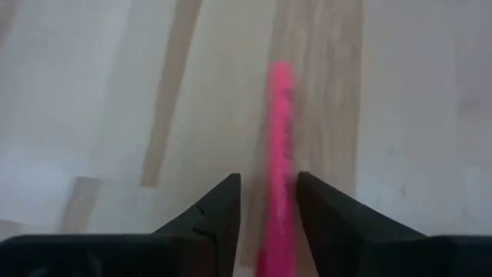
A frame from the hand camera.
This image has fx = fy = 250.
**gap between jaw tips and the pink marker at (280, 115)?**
about 0.034 m

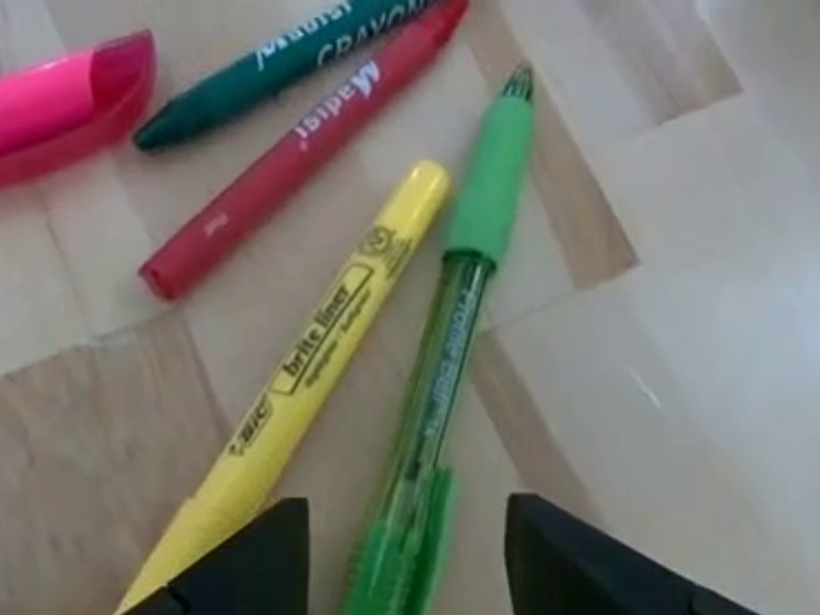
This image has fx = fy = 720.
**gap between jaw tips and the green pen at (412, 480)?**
about 0.014 m

